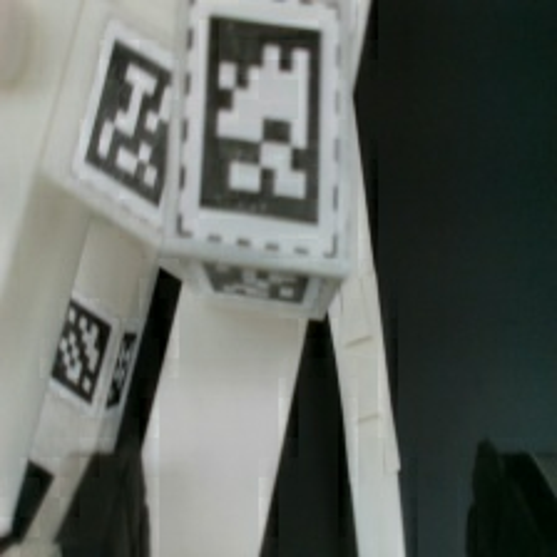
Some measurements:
**In this image, is the surface at (349, 366) over 4 inches away from the camera?
[A] No [B] Yes**
B

**The surface at (230, 453) closer than 2 inches to the lens?
[A] Yes [B] No**
B

**camera to the surface at (46, 384) distance pls
[A] 9.1 inches [B] 4.6 inches**
B

**Say which is nearer to the lens: the surface at (55, 28) or the surface at (172, 282).
[A] the surface at (172, 282) [B] the surface at (55, 28)**
B

**What's the depth of the surface at (389, 130) in this frame?
[A] 7.1 inches [B] 11.7 inches [C] 31.8 inches [D] 19.3 inches**
A

**how far is the surface at (55, 28) from the surface at (46, 384) in real life
[A] 8.3 inches [B] 4.3 inches [C] 2.3 inches**
C

**Let me know whether the surface at (98, 386) is farther from the camera than 3 inches.
[A] No [B] Yes**
B

